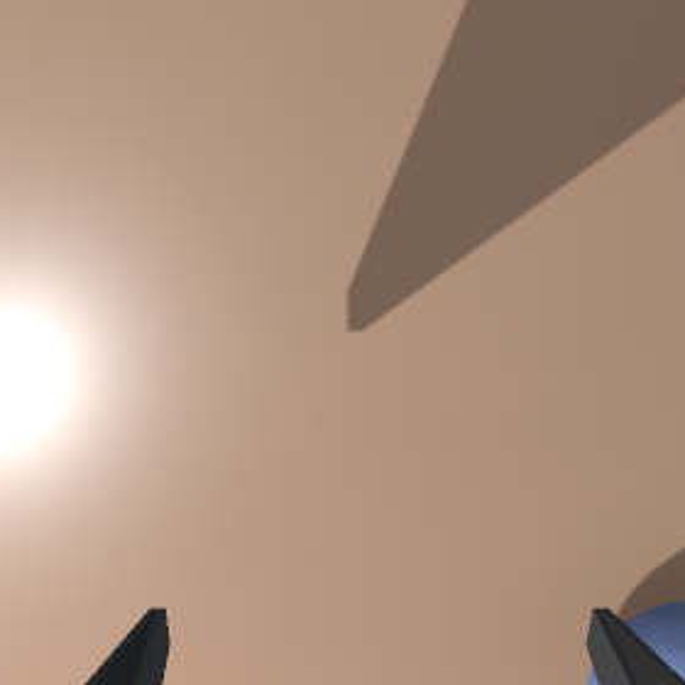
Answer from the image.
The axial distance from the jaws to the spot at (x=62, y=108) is 7.3 centimeters.
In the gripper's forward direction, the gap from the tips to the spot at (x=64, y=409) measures 7.5 centimeters.
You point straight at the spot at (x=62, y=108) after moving 7.1 centimeters to the left and 9.0 centimeters up.
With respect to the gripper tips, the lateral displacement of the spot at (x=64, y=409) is 8.3 centimeters to the left.
